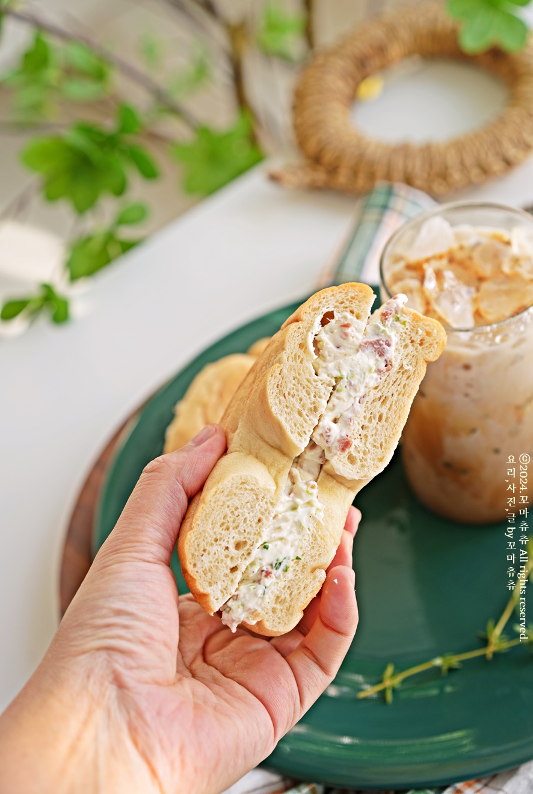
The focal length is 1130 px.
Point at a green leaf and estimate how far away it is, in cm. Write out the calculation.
Position in the image: (217, 156)
Edges: (184, 175), (251, 136)
Apparent size = √((251 - 184)² + (175 - 136)²) = 78 px
True size ≈ 4.3 cm
Distance = focal length · true size / apparent size = 1130 · 4.3 / 78 = 62.3 cm
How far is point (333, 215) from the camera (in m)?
0.557
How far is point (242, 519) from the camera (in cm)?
31.5
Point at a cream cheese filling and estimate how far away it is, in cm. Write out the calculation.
Position in the image: (328, 440)
Edges: (233, 630), (399, 295)
Apparent size = √((399 - 233)² + (630 - 295)²) = 374 px
True size ≈ 10.6 cm
Distance = focal length · true size / apparent size = 1130 · 10.6 / 374 = 32.0 cm
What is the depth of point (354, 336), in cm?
31.9
